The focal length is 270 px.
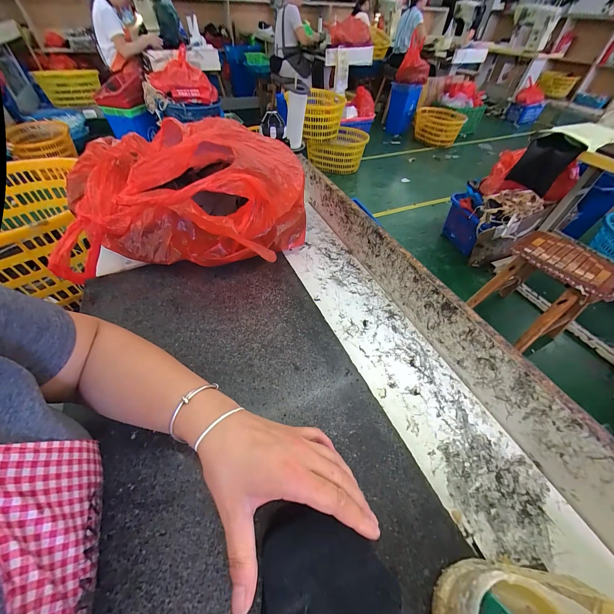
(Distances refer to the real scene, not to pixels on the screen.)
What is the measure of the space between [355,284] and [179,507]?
0.441 m

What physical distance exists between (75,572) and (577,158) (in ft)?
5.947

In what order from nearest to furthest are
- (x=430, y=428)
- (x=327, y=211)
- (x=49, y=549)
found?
(x=49, y=549) → (x=430, y=428) → (x=327, y=211)

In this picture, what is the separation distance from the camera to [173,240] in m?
0.490

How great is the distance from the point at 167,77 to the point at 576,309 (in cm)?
297.1

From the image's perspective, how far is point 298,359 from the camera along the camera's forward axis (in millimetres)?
409

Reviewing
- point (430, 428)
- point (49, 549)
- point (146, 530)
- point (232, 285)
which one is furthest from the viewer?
point (232, 285)

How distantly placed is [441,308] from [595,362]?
1.455 meters

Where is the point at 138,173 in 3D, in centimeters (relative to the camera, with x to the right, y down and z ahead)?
(-23.7, -18.7, 37.4)

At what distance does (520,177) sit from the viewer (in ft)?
4.349

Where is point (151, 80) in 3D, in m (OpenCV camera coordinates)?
(-1.190, -1.733, 2.027)

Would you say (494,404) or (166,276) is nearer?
(494,404)

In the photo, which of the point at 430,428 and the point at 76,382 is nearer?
the point at 76,382

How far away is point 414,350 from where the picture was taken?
449mm

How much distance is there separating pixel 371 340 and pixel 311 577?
1.033 feet

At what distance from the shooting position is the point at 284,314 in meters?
0.464

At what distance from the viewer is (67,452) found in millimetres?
212

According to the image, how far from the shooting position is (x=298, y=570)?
0.681 feet

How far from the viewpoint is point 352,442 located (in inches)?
13.22

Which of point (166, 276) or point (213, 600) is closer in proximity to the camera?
point (213, 600)

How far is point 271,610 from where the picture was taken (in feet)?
0.636

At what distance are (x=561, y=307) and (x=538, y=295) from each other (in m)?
0.507

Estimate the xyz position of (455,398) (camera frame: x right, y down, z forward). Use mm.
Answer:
(223, 136, 398)
